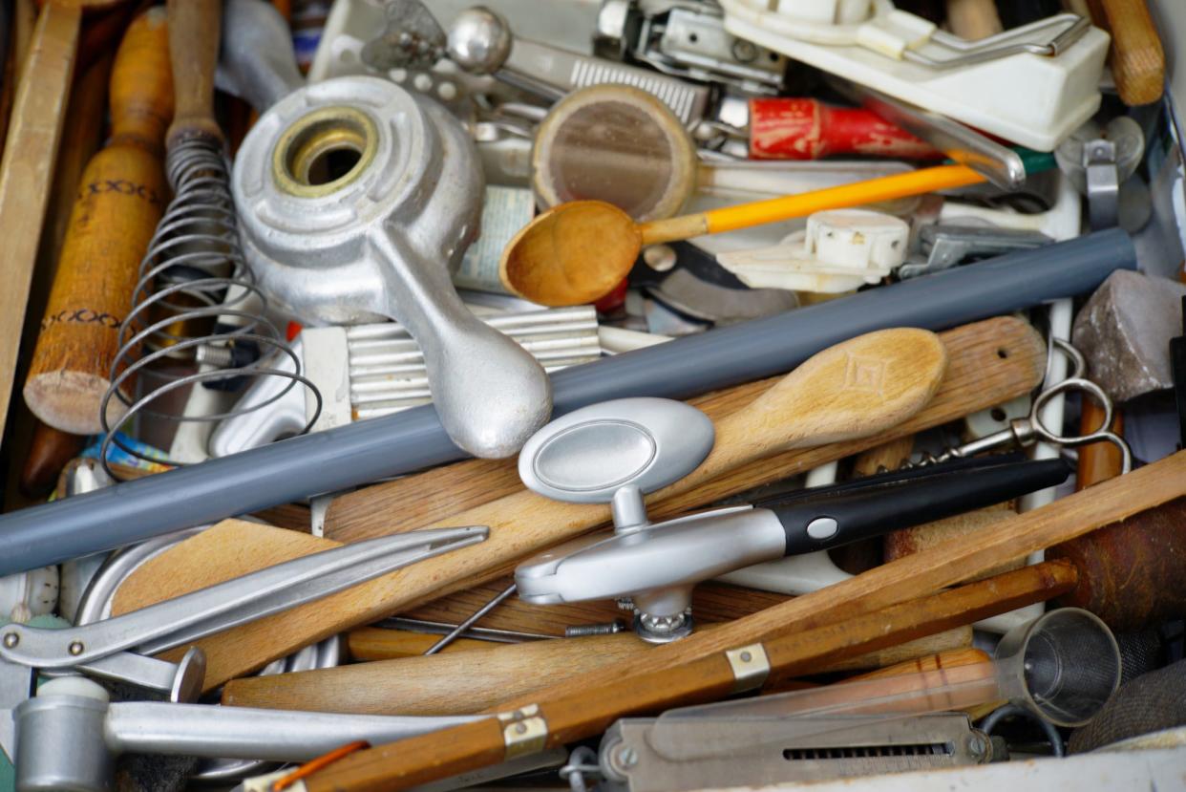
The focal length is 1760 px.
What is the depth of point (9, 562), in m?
0.606
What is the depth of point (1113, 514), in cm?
56.8
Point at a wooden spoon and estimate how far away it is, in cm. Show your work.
Location: (616, 240)
Opposite edges: (498, 268), (982, 176)
Span in pixels = √((982 - 498)² + (268 - 176)²) = 493 px
Actual span ≈ 18.5 cm
Depth = focal length × actual span / span in pixels = 1760 × 18.5 / 493 = 66.0 cm
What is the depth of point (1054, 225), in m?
0.682
